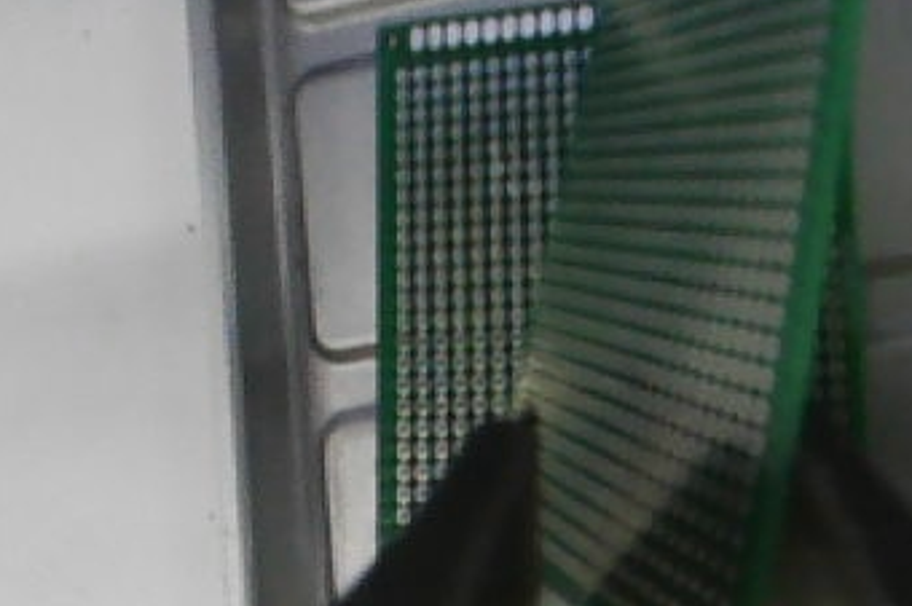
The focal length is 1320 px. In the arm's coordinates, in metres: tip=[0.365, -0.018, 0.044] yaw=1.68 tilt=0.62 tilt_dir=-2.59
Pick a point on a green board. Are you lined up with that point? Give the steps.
Green board: at (669, 355)
Going straight down, the gripper lands at: (656, 511)
Gap right in the image ≈ 0.001 m
Gap up in the image ≈ 0.013 m
Image right, in the arm's axes = (cos(yaw), sin(yaw)) = (cos(1.68), sin(1.68)) = (-0.109, 0.994)
Image up, in the arm's axes = (-sin(yaw), cos(yaw)) = (-0.994, -0.109)
Move = gap right · image right + gap up · image up = 0.001 · (-0.109, 0.994) + 0.013 · (-0.994, -0.109) = (-0.013, 0.000) m
New position = tip + move = (0.365, -0.018) + (-0.013, 0.000) = (0.352, -0.018) m
Distance to move = √((-0.013)² + 0.000²) = 0.013 m
Lined up (within 0.02 m)? 0.013 < 0.02, so yes
